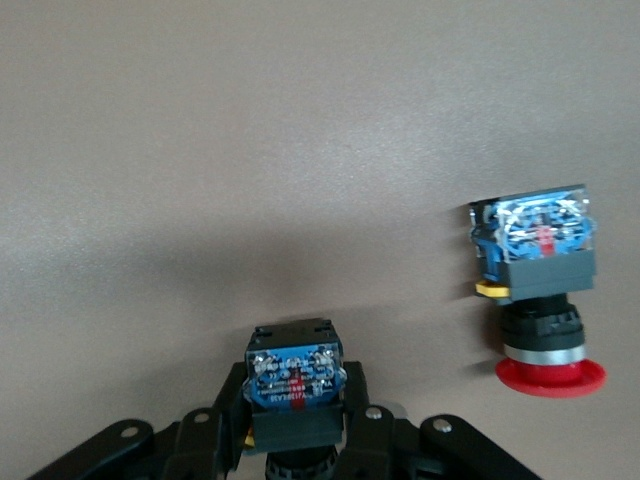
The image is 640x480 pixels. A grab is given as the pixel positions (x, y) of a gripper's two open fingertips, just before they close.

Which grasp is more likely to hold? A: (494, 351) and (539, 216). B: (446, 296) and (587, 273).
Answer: B

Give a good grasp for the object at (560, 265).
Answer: [[415, 284], [615, 267]]

